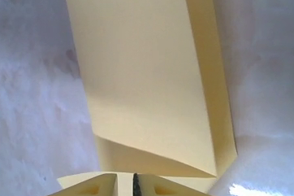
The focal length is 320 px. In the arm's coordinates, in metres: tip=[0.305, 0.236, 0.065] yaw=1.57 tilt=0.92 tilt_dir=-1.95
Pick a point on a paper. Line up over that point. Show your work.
Paper: pixel (150, 50)
Going straight down, the gripper lands at: (221, 148)
Error right in the picture ≈ -0.031 m
Error up in the picture ≈ 0.037 m
Picture right, in the arm's axes = (cos(yaw), sin(yaw)) = (cos(1.57), sin(1.57)) = (0.001, 1.000)
Picture up, in the arm's axes = (-sin(yaw), cos(yaw)) = (-1.000, 0.001)
Move = error right × picture right + error up × picture up = -0.031 × (0.001, 1.000) + 0.037 × (-1.000, 0.001) = (-0.037, -0.031) m
Goal = tip + move = (0.305, 0.236) + (-0.037, -0.031) = (0.268, 0.205) m
Length of the move = √((-0.037)² + (-0.031)²) = 0.048 m
Lined up to begin with (within 0.02 m)? 0.048 ≥ 0.02, so no
